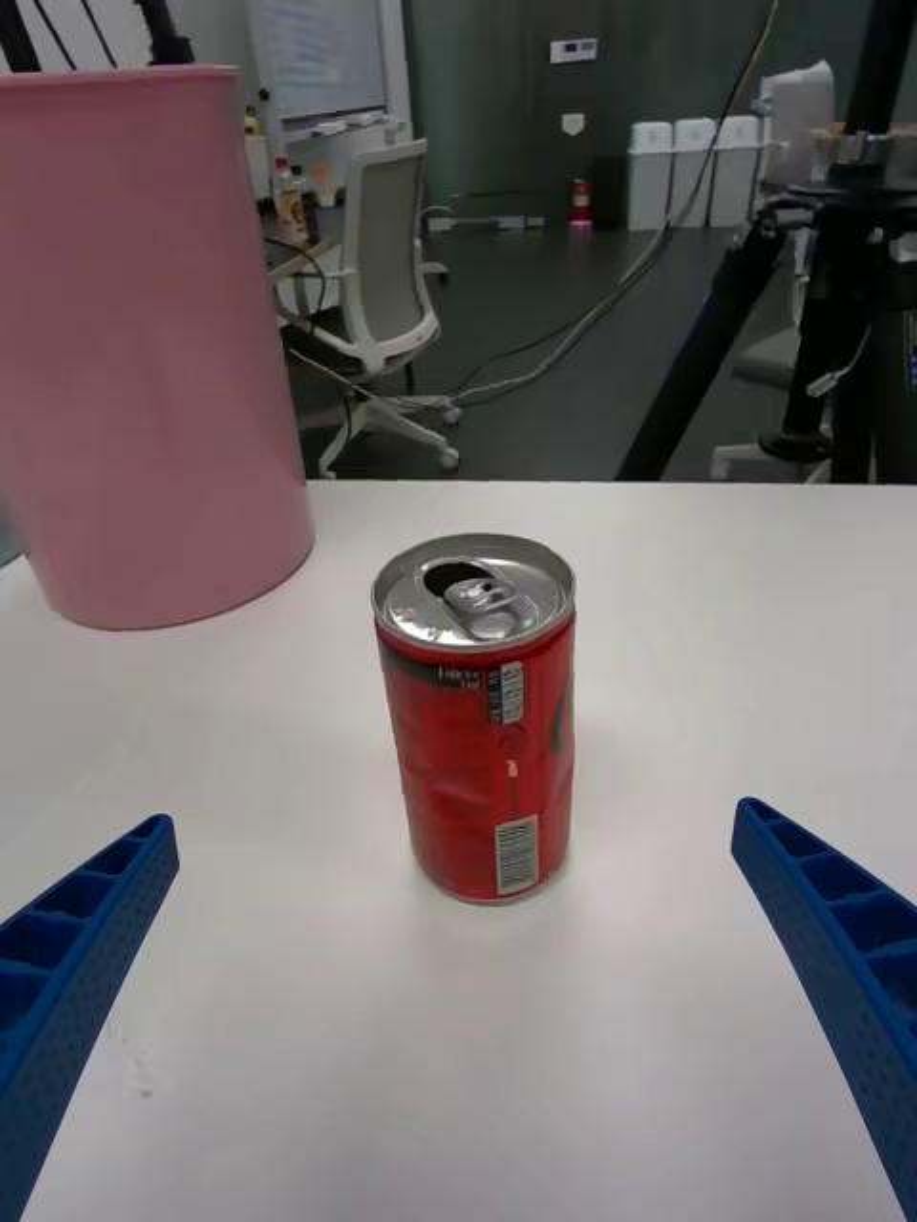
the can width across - 5.0 cm
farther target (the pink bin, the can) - the pink bin
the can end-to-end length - 11.2 cm
